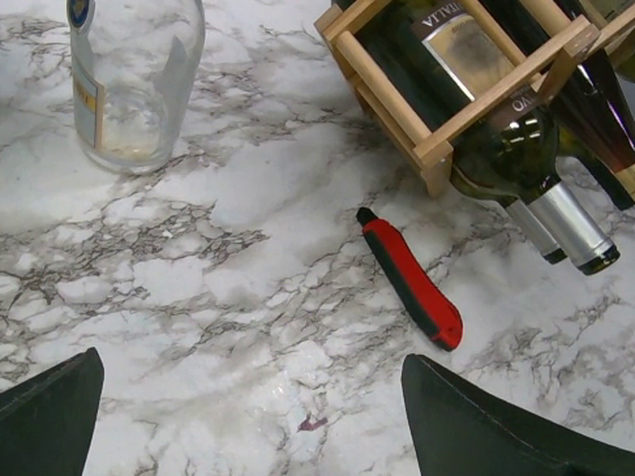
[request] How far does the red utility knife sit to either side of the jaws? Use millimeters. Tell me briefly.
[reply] It's 150 mm right.
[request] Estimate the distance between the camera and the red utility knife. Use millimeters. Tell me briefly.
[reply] Depth: 474 mm.
